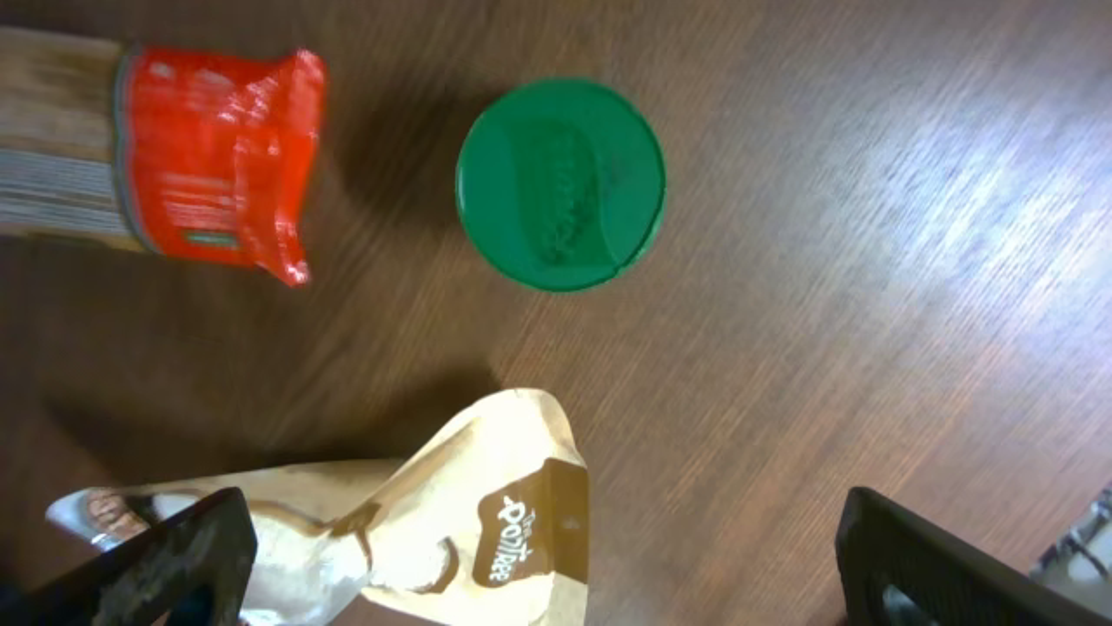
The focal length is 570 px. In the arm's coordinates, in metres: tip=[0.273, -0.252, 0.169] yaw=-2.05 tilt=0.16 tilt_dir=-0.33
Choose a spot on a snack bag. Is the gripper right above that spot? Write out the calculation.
Snack bag: at (445, 532)
Where the gripper would land: (562, 284)
Gap right in the image ≈ -0.047 m
Gap up in the image ≈ -0.092 m
Image right, in the arm's axes = (cos(yaw), sin(yaw)) = (cos(-2.05), sin(-2.05)) = (-0.461, -0.887)
Image up, in the arm's axes = (-sin(yaw), cos(yaw)) = (0.887, -0.461)
Move = gap right × image right + gap up × image up = -0.047 × (-0.461, -0.887) + (-0.092) × (0.887, -0.461) = (-0.060, 0.084) m
New position = tip + move = (0.273, -0.252) + (-0.060, 0.084) = (0.213, -0.168) m
Distance to move = √((-0.060)² + 0.084²) = 0.103 m
Lined up (within 0.02 m)? 0.103 ≥ 0.02, so no
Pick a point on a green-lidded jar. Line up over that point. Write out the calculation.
Green-lidded jar: at (562, 185)
Where the gripper would land: (562, 284)
Gap right in the image ≈ 0.001 m
Gap up in the image ≈ 0.051 m
Image right, in the arm's axes = (cos(yaw), sin(yaw)) = (cos(-2.05), sin(-2.05)) = (-0.461, -0.887)
Image up, in the arm's axes = (-sin(yaw), cos(yaw)) = (0.887, -0.461)
Move = gap right × image right + gap up × image up = 0.001 × (-0.461, -0.887) + 0.051 × (0.887, -0.461) = (0.045, -0.024) m
New position = tip + move = (0.273, -0.252) + (0.045, -0.024) = (0.318, -0.276) m
Distance to move = √(0.045² + (-0.024)²) = 0.051 m
Lined up before moving (within 0.02 m)? 0.051 ≥ 0.02, so no
